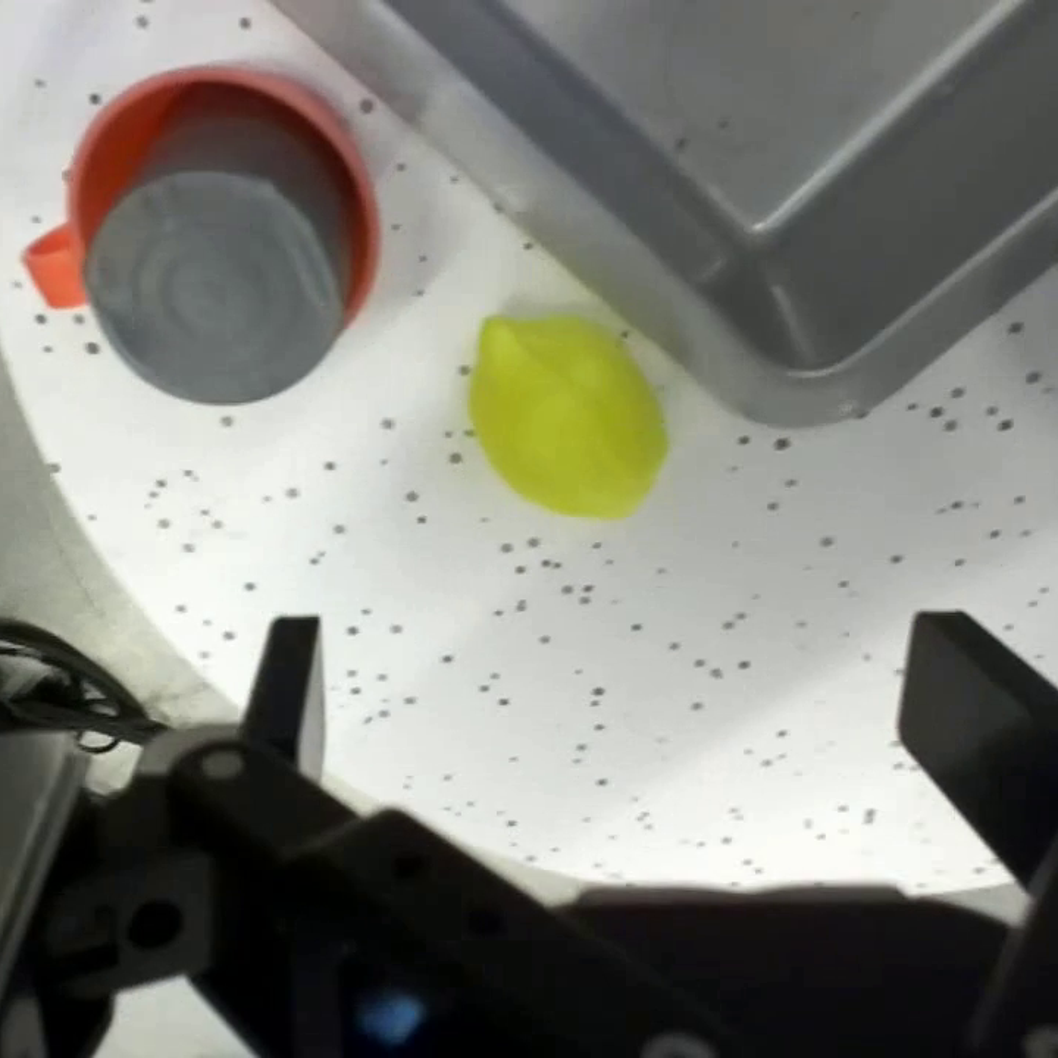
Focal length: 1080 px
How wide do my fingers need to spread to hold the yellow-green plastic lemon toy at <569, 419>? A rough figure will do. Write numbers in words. Forty-three millimetres
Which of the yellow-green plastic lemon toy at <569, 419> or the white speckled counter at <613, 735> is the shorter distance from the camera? The yellow-green plastic lemon toy
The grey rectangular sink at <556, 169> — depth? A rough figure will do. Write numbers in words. Two hundred twenty-two millimetres
